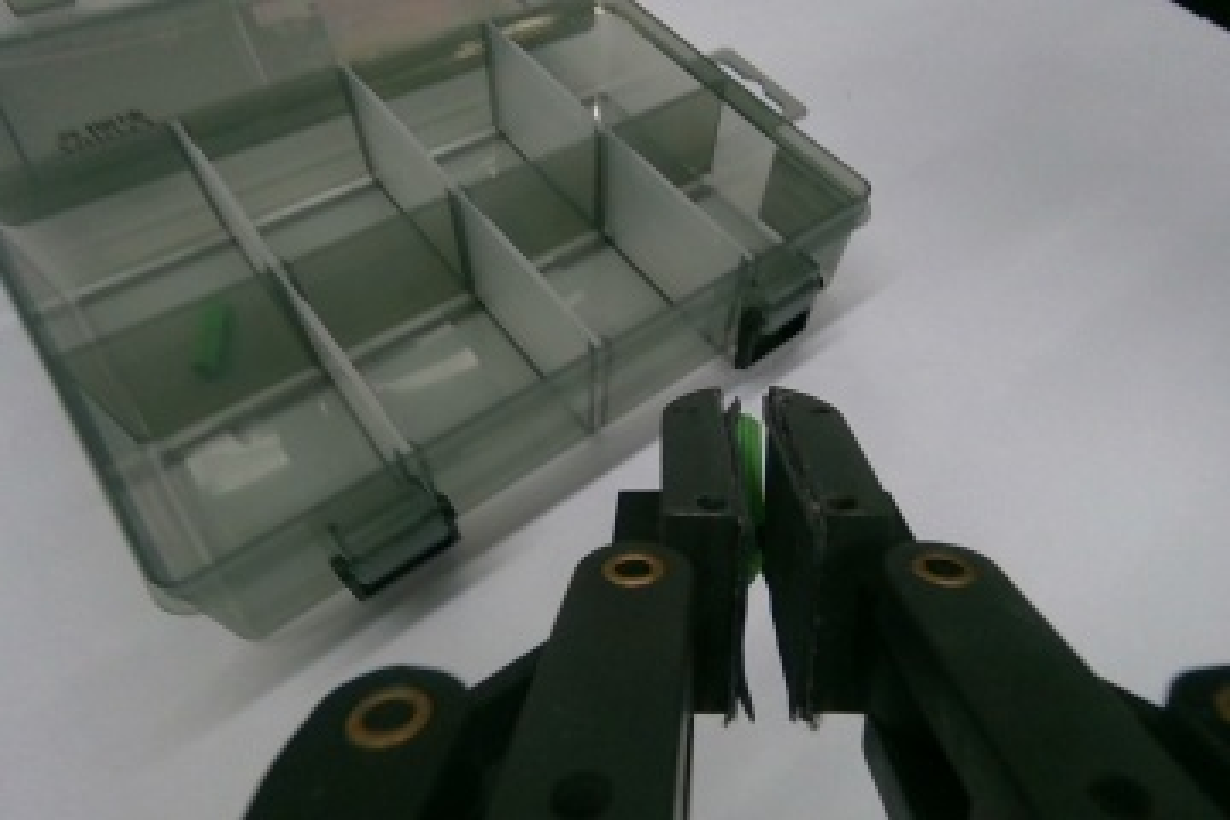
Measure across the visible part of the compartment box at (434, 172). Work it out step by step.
True size ~ 19.6 cm
Edge pixels: (45, 357), (690, 51)
Apparent size = sqrt((690 - 45)**2 + (357 - 51)**2) = 714 px
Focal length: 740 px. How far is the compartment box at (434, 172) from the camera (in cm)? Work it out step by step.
Distance from the camera = focal length * true size / apparent size = 740 * 19.6 / 714 = 20.3 cm
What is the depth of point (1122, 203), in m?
0.29
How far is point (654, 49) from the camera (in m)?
0.25
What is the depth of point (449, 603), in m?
0.18
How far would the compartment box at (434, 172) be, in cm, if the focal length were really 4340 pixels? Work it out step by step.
Distance from the camera = focal length * true size / apparent size = 4340 * 19.6 / 714 = 119.1 cm
